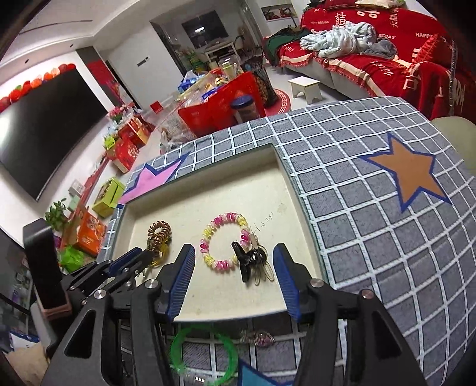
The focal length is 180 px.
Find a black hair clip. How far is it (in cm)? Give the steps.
Pixel: (253, 262)
Edges: (239, 264), (267, 255)
Size in the image = √((267 - 239)² + (264 - 255)²) = 29 px
True size ≈ 3.0 cm
Depth = focal length × true size / size in the image = 180 × 3.0 / 29 = 18.6 cm
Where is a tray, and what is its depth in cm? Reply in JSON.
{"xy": [250, 184], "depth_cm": 25.8}
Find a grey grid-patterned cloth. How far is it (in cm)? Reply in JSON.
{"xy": [374, 236], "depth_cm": 14.9}
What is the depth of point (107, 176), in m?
1.762
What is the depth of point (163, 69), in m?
3.320
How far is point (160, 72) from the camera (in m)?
3.371
